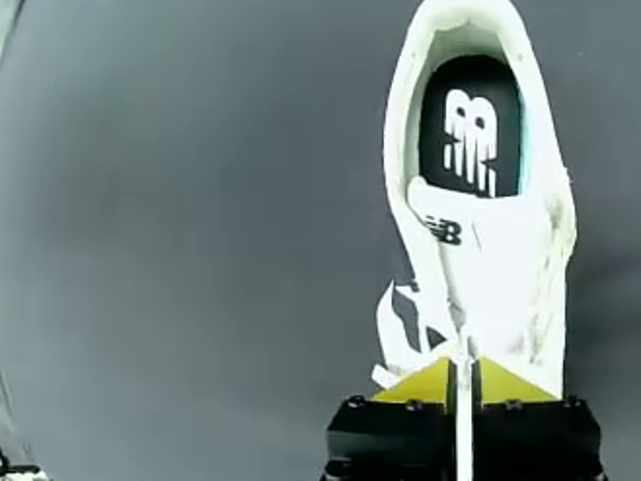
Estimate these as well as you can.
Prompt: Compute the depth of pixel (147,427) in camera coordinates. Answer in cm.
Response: About 34.6 cm.

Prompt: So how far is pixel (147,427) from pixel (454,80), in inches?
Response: About 15.4 in.

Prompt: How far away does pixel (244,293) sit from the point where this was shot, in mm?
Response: About 298 mm.

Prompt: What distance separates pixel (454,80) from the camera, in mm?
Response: About 201 mm.

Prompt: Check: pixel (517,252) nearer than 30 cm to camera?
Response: Yes.

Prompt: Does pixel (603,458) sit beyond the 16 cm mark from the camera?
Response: Yes.

